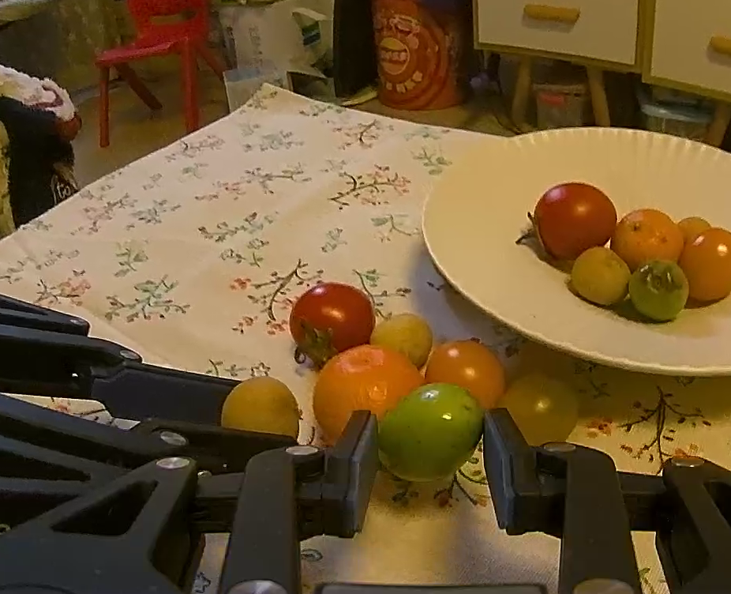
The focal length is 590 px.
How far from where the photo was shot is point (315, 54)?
1.581 metres

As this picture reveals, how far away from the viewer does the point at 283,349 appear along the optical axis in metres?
0.265

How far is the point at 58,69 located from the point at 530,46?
177.8 cm

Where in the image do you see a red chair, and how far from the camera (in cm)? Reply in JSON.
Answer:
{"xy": [162, 28], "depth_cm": 152.9}

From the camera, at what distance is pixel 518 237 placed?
0.915ft

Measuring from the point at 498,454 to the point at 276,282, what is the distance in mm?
210

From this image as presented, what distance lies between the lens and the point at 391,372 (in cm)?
19.9

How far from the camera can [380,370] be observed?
0.199 meters

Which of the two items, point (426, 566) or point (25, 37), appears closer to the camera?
point (426, 566)

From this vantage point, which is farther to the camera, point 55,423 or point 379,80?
point 379,80

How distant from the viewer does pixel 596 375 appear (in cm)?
22.0

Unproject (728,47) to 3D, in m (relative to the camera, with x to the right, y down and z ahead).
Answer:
(0.635, -0.448, 0.833)

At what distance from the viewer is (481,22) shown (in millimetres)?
1137

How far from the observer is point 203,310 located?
0.964 ft

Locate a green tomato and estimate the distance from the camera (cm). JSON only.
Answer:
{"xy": [430, 430], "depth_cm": 14.2}

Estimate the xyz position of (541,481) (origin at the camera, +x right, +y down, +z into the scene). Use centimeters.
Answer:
(3.2, 3.4, 10.1)

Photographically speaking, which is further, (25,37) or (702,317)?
(25,37)

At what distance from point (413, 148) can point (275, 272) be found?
16.1cm

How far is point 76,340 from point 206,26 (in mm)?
1605

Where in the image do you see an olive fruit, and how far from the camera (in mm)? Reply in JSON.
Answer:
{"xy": [541, 407], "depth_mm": 190}
